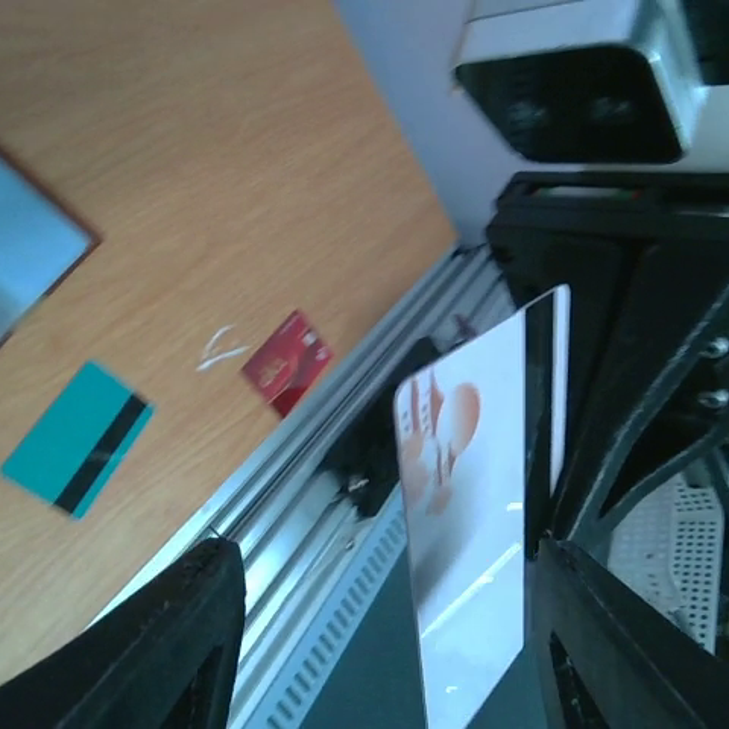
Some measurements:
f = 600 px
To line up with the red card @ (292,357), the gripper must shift left.
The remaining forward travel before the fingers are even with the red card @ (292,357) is 0.374 m.
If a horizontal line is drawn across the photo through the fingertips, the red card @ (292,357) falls above it.
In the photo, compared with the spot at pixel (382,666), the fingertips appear higher.
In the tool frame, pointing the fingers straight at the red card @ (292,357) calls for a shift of 0.083 m to the left and 0.142 m down.
